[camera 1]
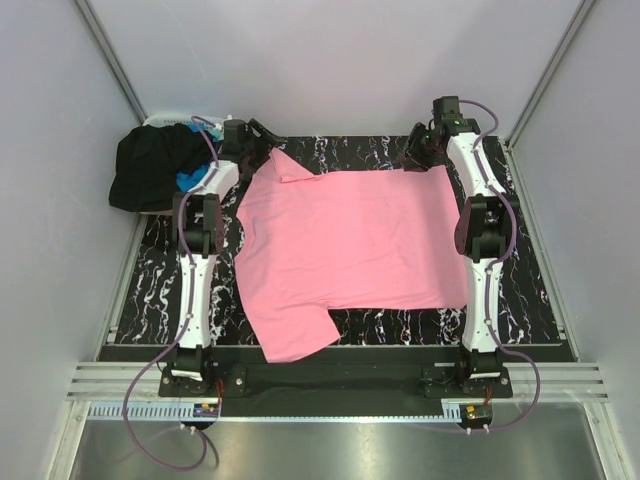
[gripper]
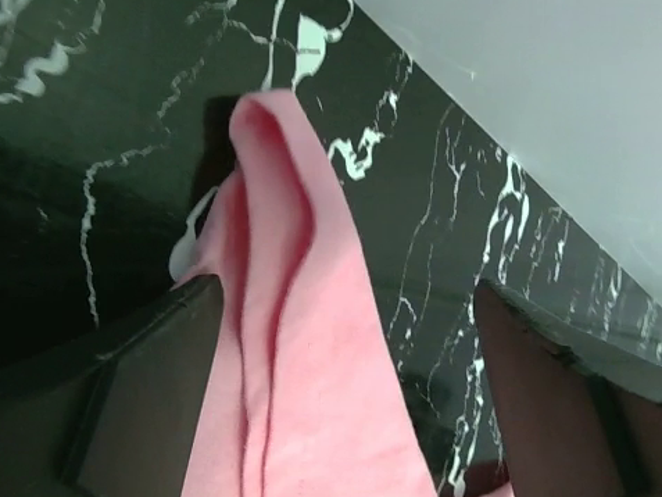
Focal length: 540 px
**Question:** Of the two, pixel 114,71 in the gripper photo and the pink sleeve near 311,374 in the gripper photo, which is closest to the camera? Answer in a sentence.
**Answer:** Between pixel 114,71 in the gripper photo and the pink sleeve near 311,374 in the gripper photo, the one that comes first in depth is pixel 114,71 in the gripper photo.

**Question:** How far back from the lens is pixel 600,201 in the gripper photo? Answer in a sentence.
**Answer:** Measured from the camera, pixel 600,201 in the gripper photo is 31.0 centimetres away.

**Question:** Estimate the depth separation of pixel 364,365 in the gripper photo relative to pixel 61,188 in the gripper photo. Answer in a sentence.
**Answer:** The distance from the camera to pixel 364,365 in the gripper photo exceeds that to pixel 61,188 in the gripper photo by 6.7 centimetres.

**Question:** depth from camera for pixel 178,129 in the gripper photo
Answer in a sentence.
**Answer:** The range from the camera to pixel 178,129 in the gripper photo is 14.3 centimetres.

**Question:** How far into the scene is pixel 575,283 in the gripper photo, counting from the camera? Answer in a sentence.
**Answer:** The z-distance from the camera to pixel 575,283 in the gripper photo is 37.1 centimetres.

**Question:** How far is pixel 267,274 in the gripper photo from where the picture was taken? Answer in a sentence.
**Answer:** Pixel 267,274 in the gripper photo is at a depth of 16.0 centimetres.

